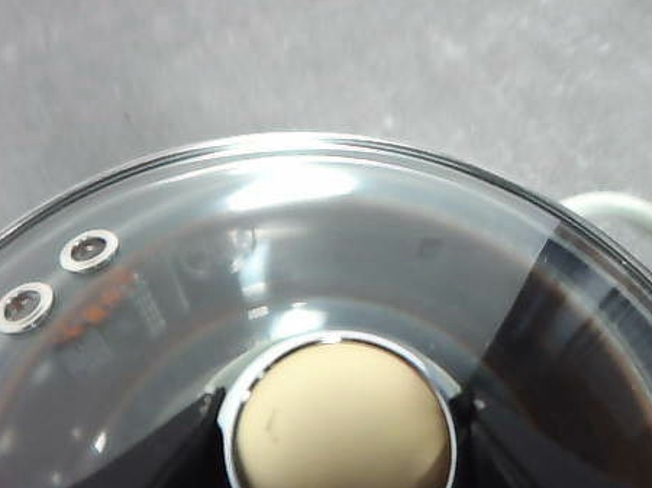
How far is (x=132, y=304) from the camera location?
19.1cm

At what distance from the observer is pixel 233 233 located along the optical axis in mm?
201

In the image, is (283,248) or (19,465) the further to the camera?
(283,248)

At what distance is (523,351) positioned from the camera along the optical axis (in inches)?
7.49

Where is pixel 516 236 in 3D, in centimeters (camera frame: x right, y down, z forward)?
(5.7, -0.2, 19.7)

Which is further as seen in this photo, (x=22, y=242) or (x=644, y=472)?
(x=22, y=242)

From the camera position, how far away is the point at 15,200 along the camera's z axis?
37.1 centimetres

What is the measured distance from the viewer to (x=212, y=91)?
0.41m

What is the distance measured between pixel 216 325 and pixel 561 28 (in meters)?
0.35

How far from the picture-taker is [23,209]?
36.9cm

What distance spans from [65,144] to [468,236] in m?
0.28

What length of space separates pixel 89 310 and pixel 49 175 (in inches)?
8.68

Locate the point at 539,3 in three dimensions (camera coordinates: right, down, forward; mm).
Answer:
(145, -163, 455)

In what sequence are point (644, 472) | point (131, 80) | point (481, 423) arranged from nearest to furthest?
point (481, 423) < point (644, 472) < point (131, 80)

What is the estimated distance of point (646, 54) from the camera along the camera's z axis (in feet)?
1.43

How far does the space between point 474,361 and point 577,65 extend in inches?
11.86

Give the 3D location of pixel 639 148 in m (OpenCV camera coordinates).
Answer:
(0.190, -0.058, 0.400)

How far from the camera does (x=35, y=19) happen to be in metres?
0.43

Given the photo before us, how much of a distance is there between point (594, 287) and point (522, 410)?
0.04 metres

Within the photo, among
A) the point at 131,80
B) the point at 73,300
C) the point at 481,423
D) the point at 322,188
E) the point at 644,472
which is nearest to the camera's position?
the point at 481,423

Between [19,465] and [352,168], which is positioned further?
[352,168]

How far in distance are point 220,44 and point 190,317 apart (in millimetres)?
277

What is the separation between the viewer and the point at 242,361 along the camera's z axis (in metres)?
0.19
